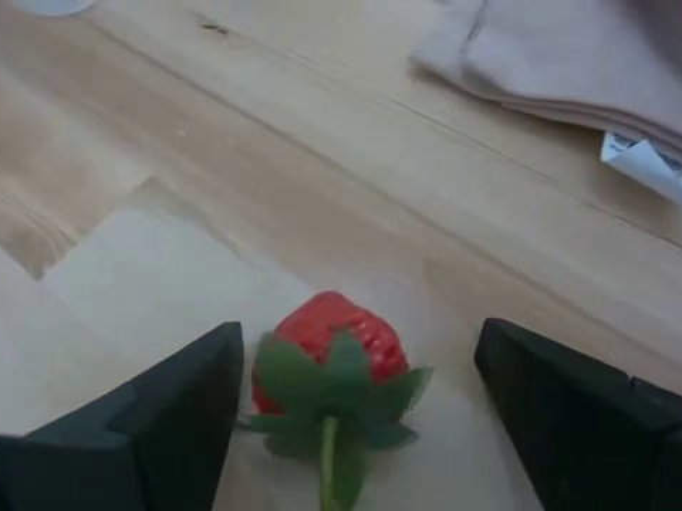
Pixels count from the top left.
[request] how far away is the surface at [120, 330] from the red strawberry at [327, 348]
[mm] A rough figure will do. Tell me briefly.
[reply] Close to 62 millimetres.
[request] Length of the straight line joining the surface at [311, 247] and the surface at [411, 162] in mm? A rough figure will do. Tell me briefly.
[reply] Best guess: 40 millimetres.
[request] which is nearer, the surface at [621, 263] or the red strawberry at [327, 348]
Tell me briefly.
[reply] Should be the red strawberry at [327, 348].
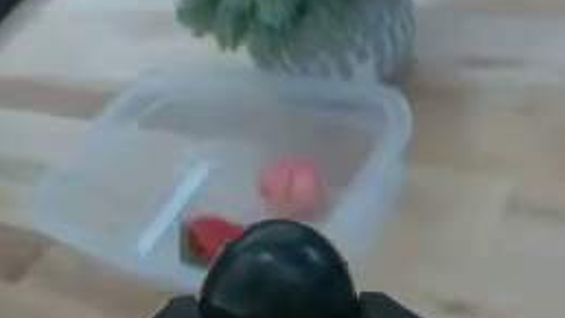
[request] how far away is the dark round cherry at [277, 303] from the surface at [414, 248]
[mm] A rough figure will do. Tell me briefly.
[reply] Close to 230 millimetres.
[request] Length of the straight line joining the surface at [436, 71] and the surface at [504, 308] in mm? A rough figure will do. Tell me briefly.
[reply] Best guess: 162 millimetres.
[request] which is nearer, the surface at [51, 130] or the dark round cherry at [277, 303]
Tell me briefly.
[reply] Should be the dark round cherry at [277, 303].
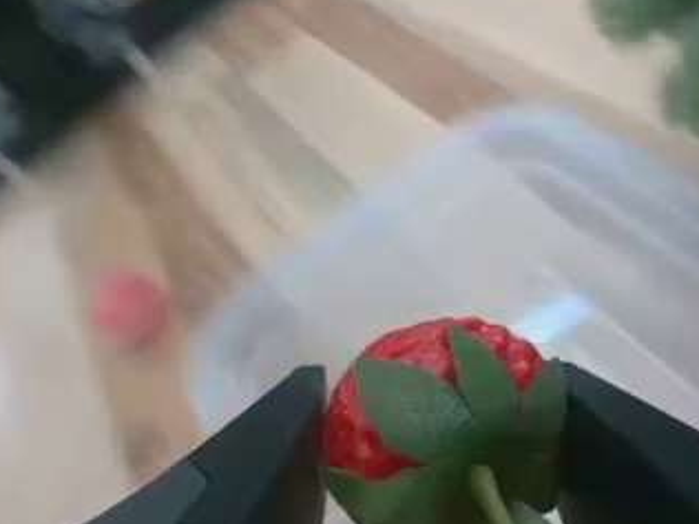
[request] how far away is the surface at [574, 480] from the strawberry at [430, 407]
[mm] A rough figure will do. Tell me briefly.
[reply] Close to 23 millimetres.
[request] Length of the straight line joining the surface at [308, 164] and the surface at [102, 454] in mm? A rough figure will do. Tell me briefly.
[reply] Best guess: 146 millimetres.
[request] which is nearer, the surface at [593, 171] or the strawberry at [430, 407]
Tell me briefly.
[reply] Should be the strawberry at [430, 407].
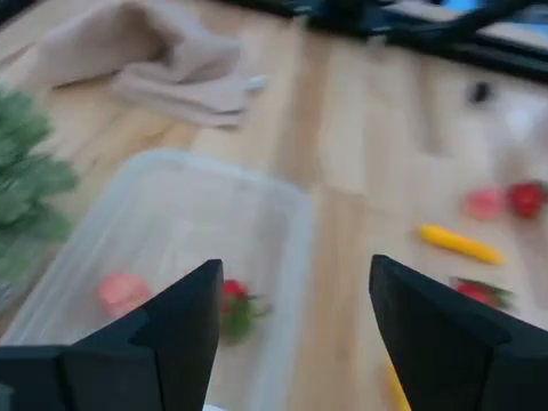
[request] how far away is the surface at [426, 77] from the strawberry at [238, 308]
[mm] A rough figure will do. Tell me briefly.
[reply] Close to 412 millimetres.
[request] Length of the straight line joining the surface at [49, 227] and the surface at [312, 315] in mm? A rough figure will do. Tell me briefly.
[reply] Best guess: 164 millimetres.
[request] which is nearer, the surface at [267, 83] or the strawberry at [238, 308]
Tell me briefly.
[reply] Should be the strawberry at [238, 308].
